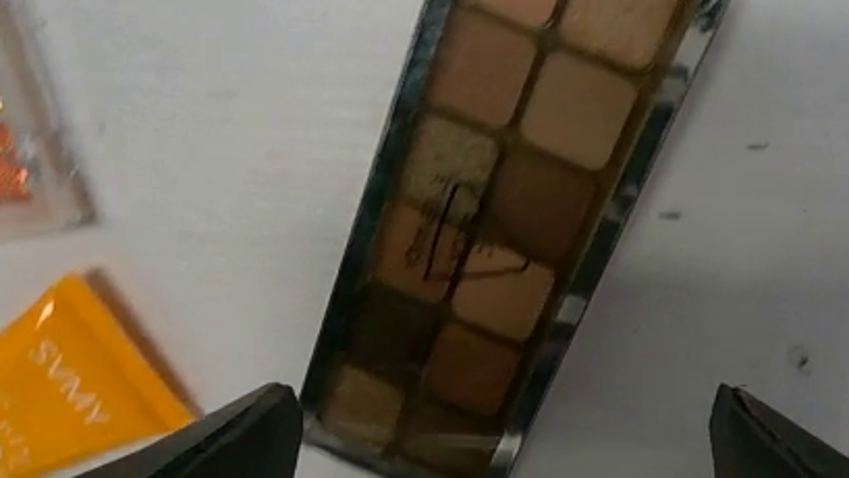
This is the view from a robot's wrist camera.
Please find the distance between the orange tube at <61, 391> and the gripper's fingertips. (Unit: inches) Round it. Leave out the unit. 5
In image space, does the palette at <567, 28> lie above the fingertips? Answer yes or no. Yes
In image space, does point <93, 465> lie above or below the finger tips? Below
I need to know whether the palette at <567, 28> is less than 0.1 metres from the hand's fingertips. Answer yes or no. Yes
